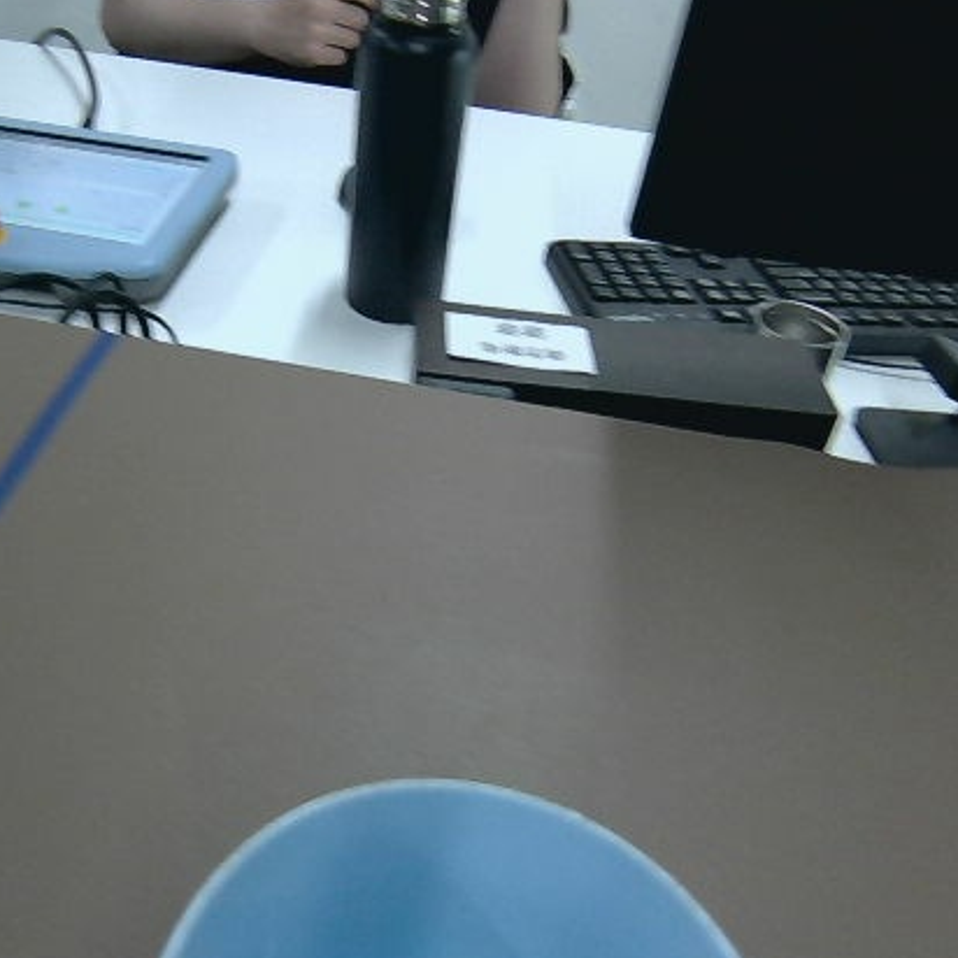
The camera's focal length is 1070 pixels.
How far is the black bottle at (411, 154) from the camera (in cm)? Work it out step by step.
Physical size ≈ 6.3 cm
Edge pixels: (357, 152), (457, 157)
Apparent size = √((457 − 357)² + (157 − 152)²) = 100 px
Distance from the camera = focal length × physical size / apparent size = 1070 × 6.3 / 100 = 67.4 cm
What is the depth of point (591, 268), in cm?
77.5
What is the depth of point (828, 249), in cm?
53.7
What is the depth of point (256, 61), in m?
1.14
